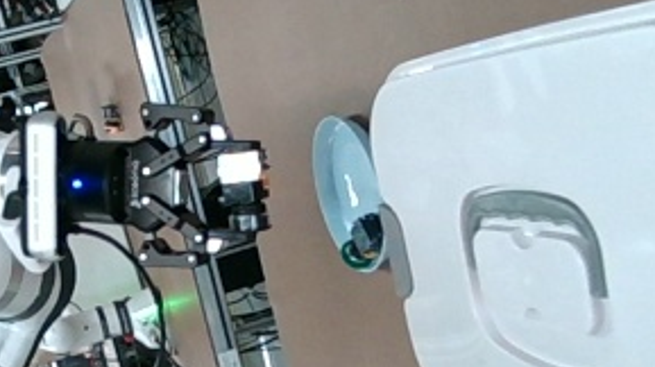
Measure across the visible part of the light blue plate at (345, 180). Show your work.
Physical size ≈ 13.0 cm
Edges: (333, 116), (354, 222)
Apparent size = √((354 - 333)² + (222 - 116)²) = 108 px
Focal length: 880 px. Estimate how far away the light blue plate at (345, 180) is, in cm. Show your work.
Depth = focal length × physical size / apparent size = 880 × 13.0 / 108 = 105.9 cm
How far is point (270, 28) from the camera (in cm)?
116.2
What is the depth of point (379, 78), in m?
0.896
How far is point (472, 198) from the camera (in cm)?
48.9
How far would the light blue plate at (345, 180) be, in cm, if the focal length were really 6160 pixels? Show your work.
Depth = focal length × physical size / apparent size = 6160 × 13.0 / 108 = 741.5 cm
